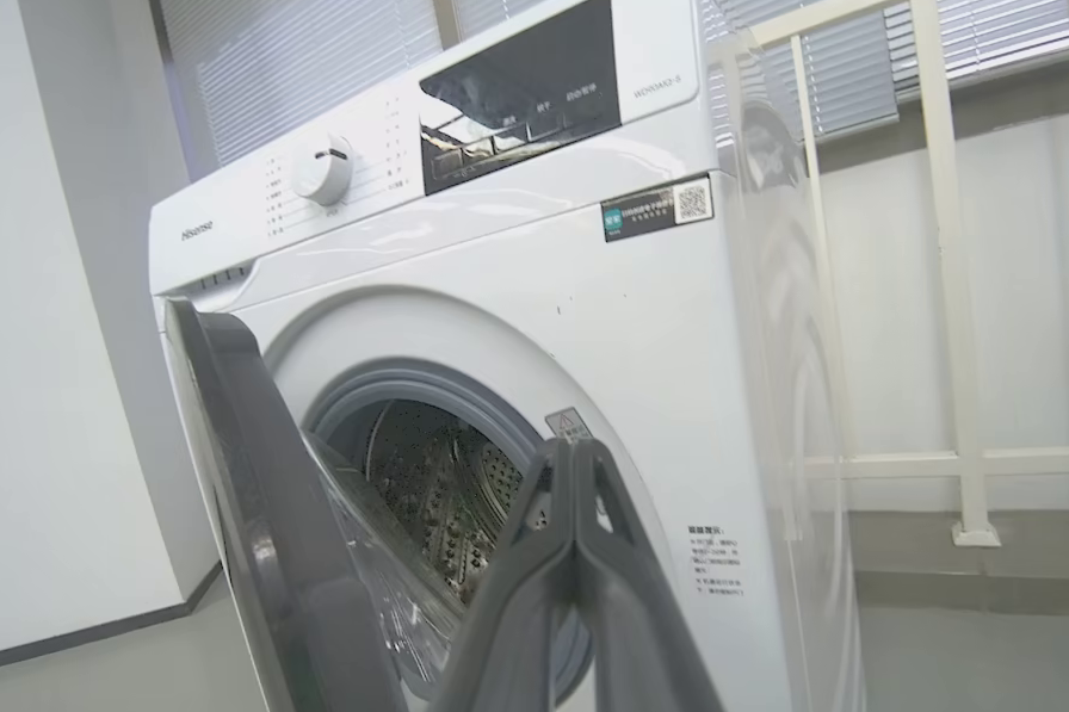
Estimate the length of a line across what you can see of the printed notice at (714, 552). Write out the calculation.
Real size ≈ 4.3 cm
Edge pixels: (713, 525), (718, 595)
Size in the image = √((718 − 713)² + (595 − 525)²) = 70 px
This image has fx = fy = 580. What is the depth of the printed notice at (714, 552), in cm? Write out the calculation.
Depth = focal length × real size ÷ size in the image = 580 × 4.3 ÷ 70 = 35.6 cm
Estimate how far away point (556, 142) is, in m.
0.348
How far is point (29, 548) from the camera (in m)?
1.384
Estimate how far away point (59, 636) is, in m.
1.432
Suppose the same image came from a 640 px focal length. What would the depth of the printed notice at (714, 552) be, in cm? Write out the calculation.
Depth = focal length × real size ÷ size in the image = 640 × 4.3 ÷ 70 = 39.3 cm
